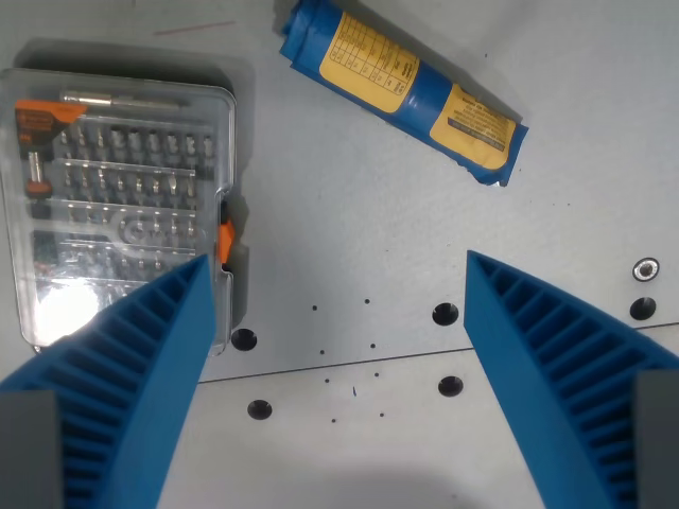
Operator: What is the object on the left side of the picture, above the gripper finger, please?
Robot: It is a clear plastic case holding a set of screwdriver bits.
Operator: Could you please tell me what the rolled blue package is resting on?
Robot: The rolled blue package is resting on the grey metal surface.
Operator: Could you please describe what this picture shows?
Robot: A gripper with two blue ribbed fingers is held above a grey metal surface with holes in it, where a clear case of screwdriver bits and a rolled blue package with yellow labels are lying.
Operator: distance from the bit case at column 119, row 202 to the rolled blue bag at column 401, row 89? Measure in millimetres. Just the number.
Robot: 177
